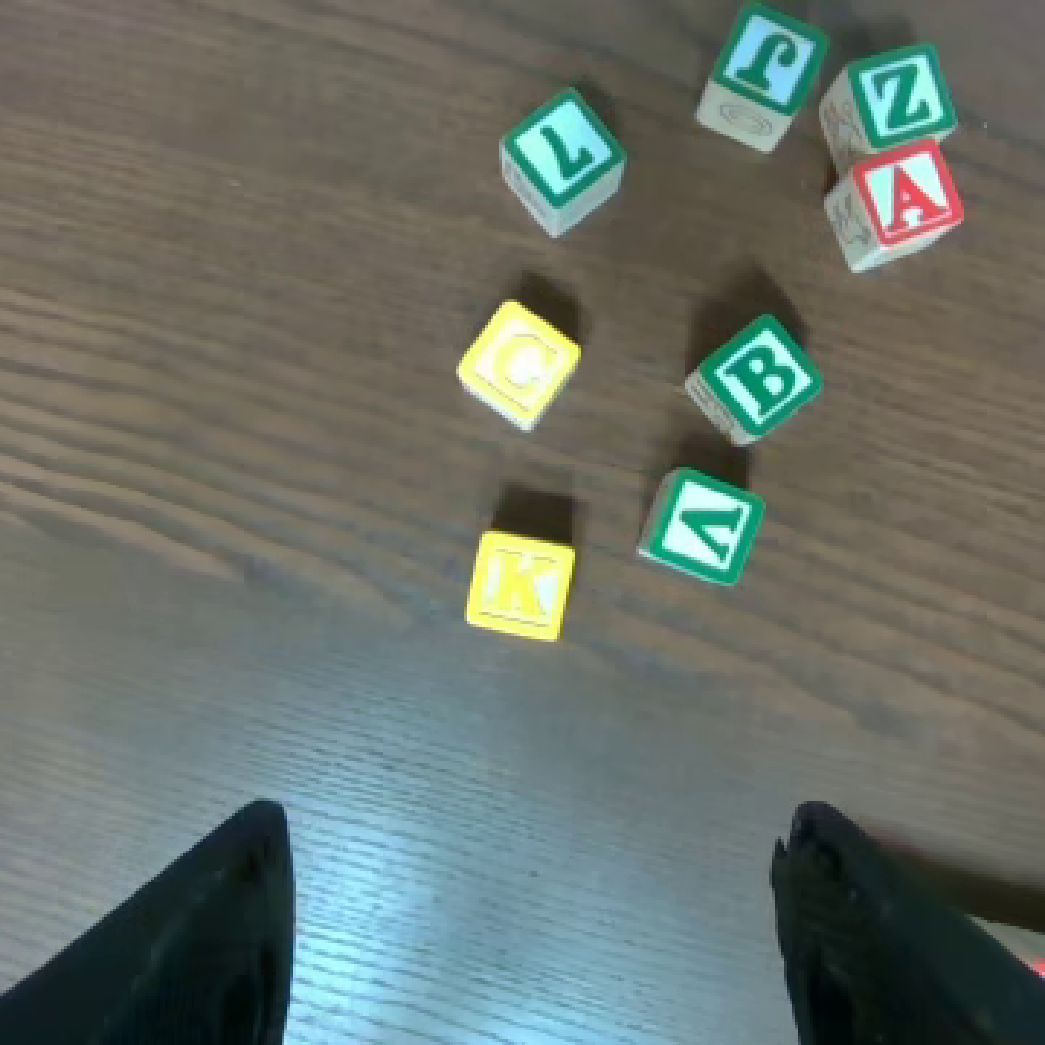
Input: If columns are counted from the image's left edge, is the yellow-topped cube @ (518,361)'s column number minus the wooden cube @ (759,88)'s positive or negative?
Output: negative
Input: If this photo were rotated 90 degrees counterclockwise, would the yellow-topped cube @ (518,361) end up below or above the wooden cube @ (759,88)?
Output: below
